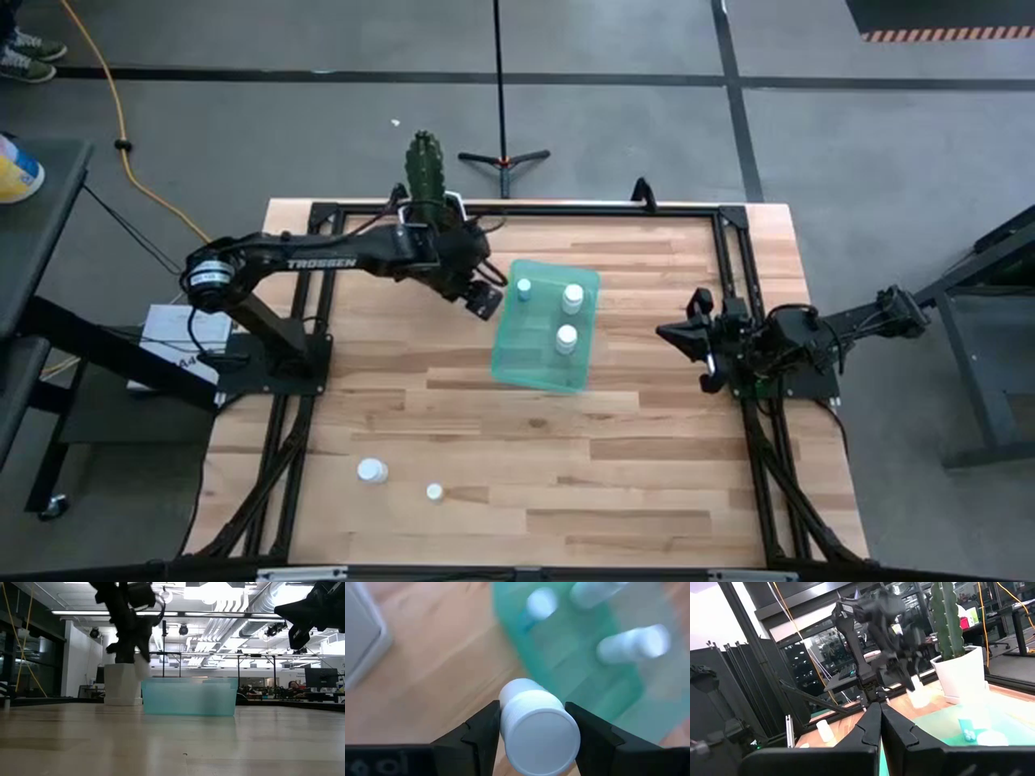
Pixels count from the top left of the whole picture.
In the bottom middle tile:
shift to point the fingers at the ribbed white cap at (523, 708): Left: 0.8 centimeters, up: 1.6 centimeters
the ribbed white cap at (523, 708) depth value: 8.0 centimeters
